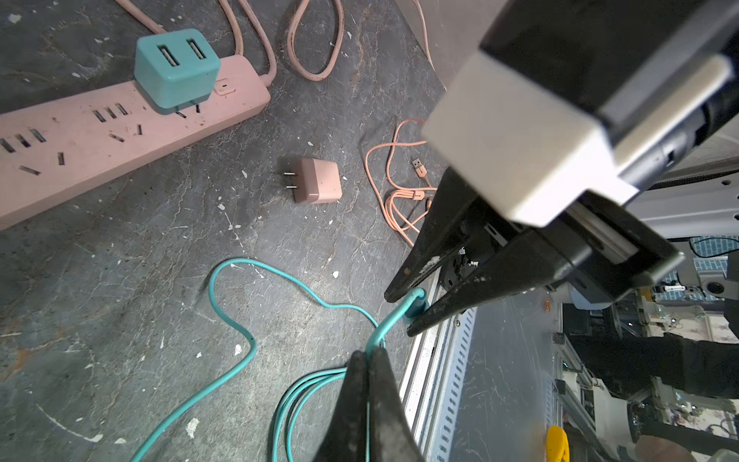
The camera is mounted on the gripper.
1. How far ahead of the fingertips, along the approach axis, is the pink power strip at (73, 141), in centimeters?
9.4 centimeters
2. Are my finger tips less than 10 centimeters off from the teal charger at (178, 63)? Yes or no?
no
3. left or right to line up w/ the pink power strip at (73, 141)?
left
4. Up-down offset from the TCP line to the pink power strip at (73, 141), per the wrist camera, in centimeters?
up by 5.8 centimeters
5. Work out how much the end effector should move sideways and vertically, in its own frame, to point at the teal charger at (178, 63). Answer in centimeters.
left by 11.6 centimeters / up by 9.7 centimeters
